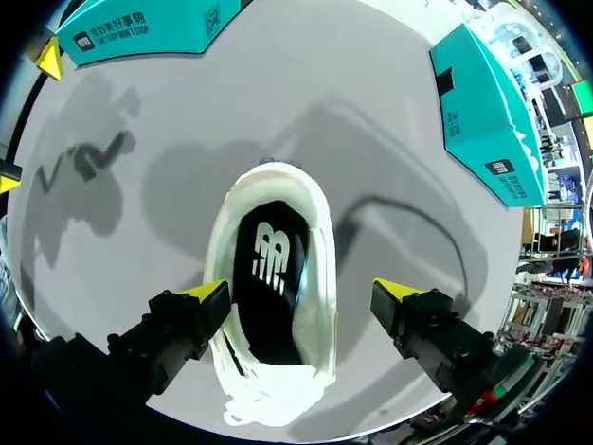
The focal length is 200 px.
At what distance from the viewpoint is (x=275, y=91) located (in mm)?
199

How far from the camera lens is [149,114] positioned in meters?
0.168

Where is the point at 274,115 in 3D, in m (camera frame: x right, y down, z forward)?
(-0.025, -0.118, 0.200)

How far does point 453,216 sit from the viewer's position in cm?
25.8

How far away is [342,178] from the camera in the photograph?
0.216 m

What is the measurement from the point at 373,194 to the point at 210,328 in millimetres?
213

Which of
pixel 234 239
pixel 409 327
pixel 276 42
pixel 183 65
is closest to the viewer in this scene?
pixel 409 327

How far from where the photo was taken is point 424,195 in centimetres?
24.2

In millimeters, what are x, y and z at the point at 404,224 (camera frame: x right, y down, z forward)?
(139, 4, 234)

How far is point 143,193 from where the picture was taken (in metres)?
0.172

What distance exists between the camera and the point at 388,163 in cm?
22.9

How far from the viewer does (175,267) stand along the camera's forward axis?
0.182m

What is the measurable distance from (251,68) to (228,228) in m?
0.210

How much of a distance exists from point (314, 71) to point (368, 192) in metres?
0.174

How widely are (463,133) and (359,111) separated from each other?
0.600 feet

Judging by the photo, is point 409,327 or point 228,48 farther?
point 228,48
